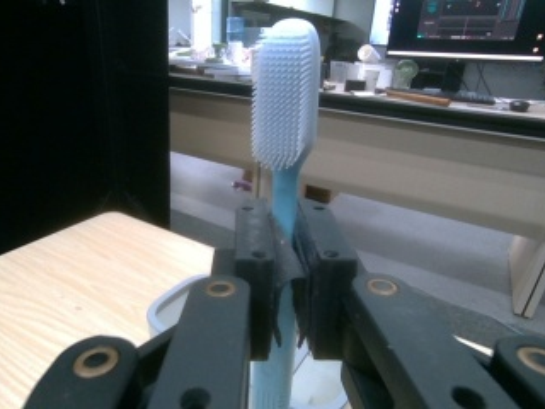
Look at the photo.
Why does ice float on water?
Ice floats because it is less dense than liquid water.
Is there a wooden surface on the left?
Yes, there is a light wooden surface on the left.
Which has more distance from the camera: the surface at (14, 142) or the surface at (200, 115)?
the surface at (200, 115)
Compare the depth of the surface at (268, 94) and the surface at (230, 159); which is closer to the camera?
the surface at (268, 94)
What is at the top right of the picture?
A computer monitor
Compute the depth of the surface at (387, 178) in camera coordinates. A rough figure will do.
approx. 1.48 m
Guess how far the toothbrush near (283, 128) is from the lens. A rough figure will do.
approx. 0.08 m
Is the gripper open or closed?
Closed around an object
